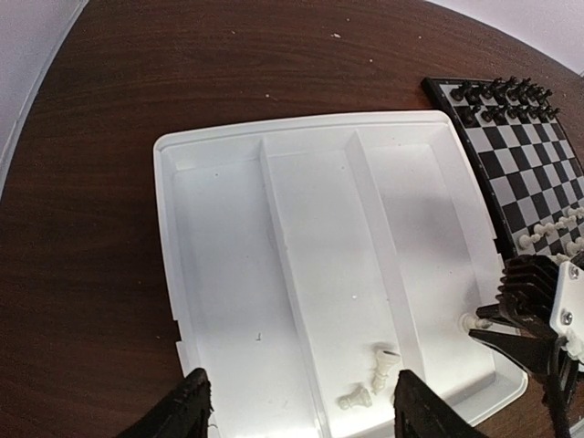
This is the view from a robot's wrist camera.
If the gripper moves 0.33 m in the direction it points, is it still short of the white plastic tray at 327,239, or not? No.
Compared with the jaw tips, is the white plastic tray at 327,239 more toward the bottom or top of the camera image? Top.
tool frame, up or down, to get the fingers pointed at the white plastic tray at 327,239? Down.
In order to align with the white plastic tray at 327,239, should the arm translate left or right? right
